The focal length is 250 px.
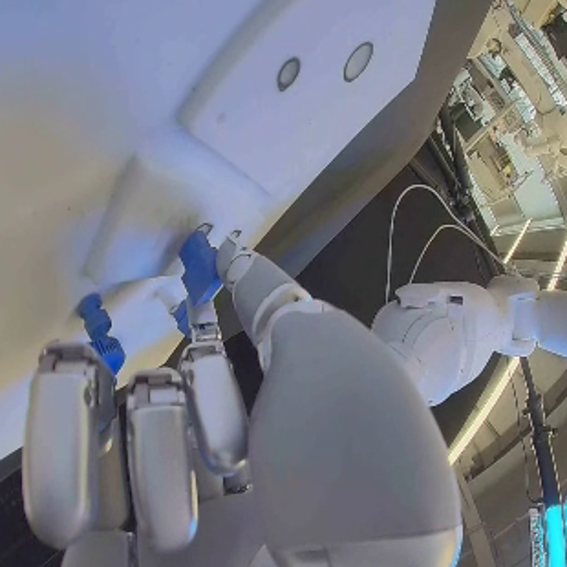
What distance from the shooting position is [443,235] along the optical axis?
60.4 cm

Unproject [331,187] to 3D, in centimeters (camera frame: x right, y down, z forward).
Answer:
(5.7, -9.1, 28.3)

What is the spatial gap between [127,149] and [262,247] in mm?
195

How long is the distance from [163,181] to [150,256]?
0.04 metres

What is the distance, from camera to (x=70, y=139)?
0.05m

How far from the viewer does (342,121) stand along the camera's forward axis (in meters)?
0.17

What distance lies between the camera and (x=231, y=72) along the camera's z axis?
75mm

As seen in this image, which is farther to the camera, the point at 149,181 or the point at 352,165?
the point at 352,165

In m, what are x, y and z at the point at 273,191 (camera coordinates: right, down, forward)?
(-0.007, -0.053, 0.173)

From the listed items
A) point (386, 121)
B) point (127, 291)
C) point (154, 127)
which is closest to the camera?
point (154, 127)

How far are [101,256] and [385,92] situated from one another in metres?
0.21

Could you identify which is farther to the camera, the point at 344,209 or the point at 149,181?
the point at 344,209

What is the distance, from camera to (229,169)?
12.3 cm

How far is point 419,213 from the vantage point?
61.4 centimetres

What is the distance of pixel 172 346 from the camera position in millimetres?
282

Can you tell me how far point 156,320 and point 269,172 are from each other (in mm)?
133

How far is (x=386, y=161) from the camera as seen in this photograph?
15.37 inches

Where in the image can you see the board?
(53,127)
